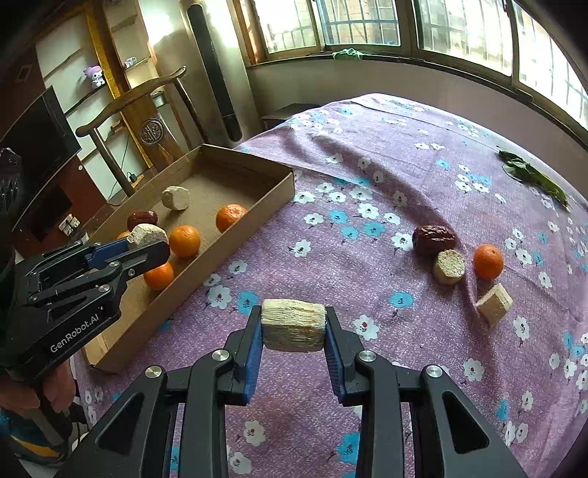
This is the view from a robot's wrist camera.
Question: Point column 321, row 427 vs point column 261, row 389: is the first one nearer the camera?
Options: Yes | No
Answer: Yes

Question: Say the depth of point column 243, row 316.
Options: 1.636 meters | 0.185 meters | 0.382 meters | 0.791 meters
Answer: 0.185 meters

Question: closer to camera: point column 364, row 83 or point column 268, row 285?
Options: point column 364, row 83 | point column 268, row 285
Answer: point column 268, row 285

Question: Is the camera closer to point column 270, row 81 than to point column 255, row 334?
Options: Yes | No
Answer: No

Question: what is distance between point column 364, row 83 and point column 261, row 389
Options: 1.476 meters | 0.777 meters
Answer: 1.476 meters

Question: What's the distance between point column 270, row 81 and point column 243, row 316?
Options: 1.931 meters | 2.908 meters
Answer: 1.931 meters

